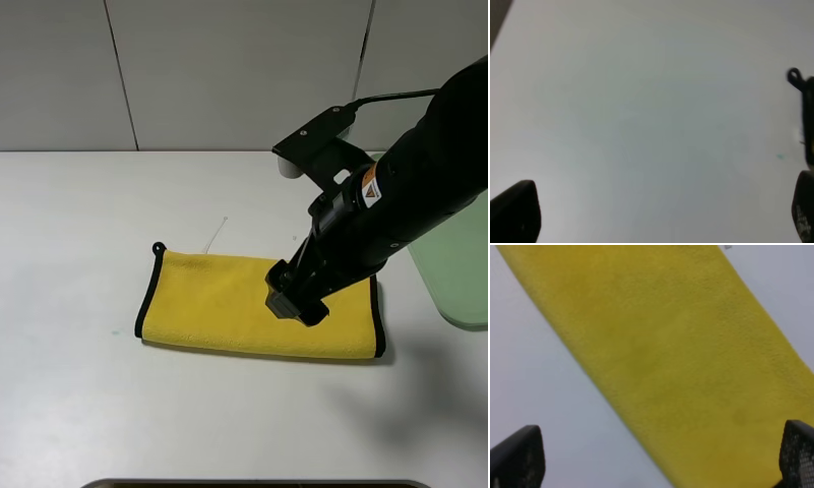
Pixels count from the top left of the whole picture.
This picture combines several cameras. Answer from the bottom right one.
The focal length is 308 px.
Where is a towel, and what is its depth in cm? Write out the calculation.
Pixel: (667, 357)
Opposite edges: (600, 391), (744, 284)
Apparent size = √((744 - 600)² + (391 - 284)²) = 179 px
Physical size ≈ 14.4 cm
Depth = focal length · physical size / apparent size = 308 · 14.4 / 179 = 24.8 cm
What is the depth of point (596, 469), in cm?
24.9
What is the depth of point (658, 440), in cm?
24.5
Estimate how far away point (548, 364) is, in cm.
24.9
